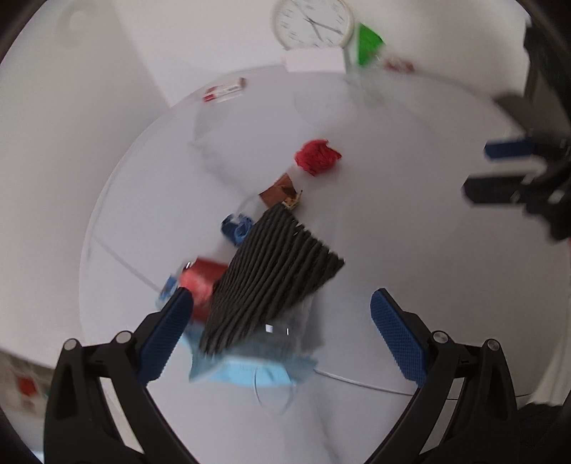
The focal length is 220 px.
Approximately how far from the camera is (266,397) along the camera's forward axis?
18.5 centimetres

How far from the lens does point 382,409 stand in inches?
5.91

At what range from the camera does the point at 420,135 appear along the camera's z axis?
0.323 metres

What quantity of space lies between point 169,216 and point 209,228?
10.2 centimetres

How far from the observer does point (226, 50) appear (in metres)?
0.645

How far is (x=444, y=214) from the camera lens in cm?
23.9

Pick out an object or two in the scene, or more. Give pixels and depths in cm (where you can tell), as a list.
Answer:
- pale-blue face mask [249, 367]: 14.9 cm
- black ribbed mesh sleeve [274, 278]

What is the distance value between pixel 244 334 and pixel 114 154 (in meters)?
1.145

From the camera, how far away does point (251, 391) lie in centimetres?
19.1

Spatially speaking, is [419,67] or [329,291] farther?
[419,67]

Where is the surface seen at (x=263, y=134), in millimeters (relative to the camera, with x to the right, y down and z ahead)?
(-37, -198, 412)

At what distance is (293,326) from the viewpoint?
0.179 m

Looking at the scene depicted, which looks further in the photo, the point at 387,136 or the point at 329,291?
the point at 387,136

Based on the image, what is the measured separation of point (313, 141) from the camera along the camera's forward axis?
29.4 centimetres

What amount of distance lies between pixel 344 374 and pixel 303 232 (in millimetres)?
151

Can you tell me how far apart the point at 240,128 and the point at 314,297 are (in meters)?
0.392

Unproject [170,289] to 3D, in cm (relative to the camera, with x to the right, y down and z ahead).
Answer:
(-14.4, 7.4, 25.2)

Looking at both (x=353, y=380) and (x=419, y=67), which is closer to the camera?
(x=353, y=380)
